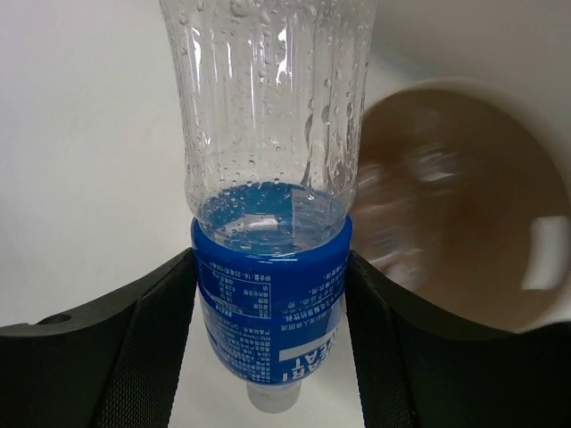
<question>Compute the norm of the vector from the spot at 109,66 to the spot at 543,240.
A) 575 mm
B) 1034 mm</question>
<answer>A)</answer>
<question>Compute the norm of the vector from the spot at 94,119 to the spot at 103,51.
A) 198 mm
B) 62 mm
C) 354 mm
D) 111 mm</question>
<answer>D)</answer>
<question>Compute the norm of the vector from the spot at 527,249 to the spot at 405,63.
A) 164 mm
B) 34 mm
C) 361 mm
D) 75 mm</question>
<answer>C)</answer>
<question>Which sits closer to the camera, the spot at 109,66 or the spot at 543,240, in this frame?
A) the spot at 109,66
B) the spot at 543,240</question>
<answer>B)</answer>
